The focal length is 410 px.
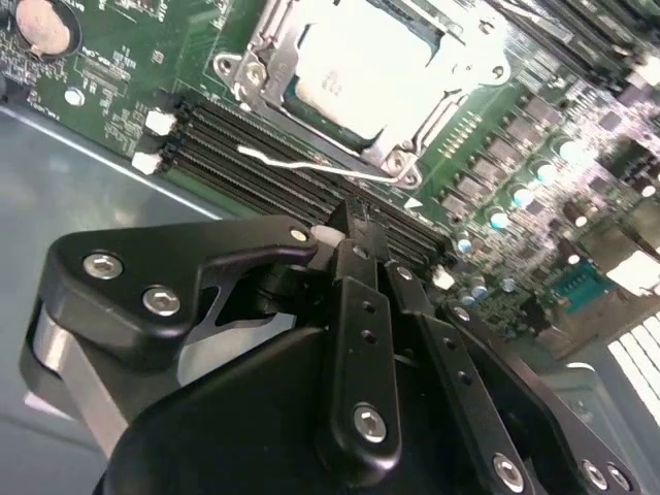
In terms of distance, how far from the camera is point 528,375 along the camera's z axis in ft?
0.335

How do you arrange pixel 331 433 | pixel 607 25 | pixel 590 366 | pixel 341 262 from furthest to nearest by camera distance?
pixel 590 366
pixel 607 25
pixel 341 262
pixel 331 433

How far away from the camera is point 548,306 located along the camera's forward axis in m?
0.221

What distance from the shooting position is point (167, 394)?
2.44 inches

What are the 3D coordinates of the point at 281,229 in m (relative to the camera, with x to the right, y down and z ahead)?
(-0.012, -0.004, 0.109)

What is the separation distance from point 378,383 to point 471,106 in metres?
0.137

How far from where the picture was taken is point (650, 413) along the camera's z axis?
0.164 metres

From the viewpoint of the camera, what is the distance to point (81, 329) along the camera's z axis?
2.61 inches

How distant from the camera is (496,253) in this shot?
0.688ft

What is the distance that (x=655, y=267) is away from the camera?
0.175 metres

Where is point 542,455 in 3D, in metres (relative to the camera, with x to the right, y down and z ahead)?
(0.045, 0.044, 0.084)

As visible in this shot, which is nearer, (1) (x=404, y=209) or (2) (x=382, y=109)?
(2) (x=382, y=109)

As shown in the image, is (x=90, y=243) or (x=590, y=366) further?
(x=590, y=366)

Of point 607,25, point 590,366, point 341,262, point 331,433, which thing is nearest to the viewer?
point 331,433

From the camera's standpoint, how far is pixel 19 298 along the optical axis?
0.423 ft

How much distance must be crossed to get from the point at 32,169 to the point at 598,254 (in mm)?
247

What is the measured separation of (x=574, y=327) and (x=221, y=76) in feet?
0.684

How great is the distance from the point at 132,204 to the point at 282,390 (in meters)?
0.139

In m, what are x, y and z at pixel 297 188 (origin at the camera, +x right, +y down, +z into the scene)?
(-0.014, -0.027, 0.194)

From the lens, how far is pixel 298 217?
0.203m

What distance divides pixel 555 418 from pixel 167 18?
0.596 feet

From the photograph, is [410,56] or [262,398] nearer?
[262,398]

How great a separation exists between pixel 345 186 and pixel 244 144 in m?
0.049
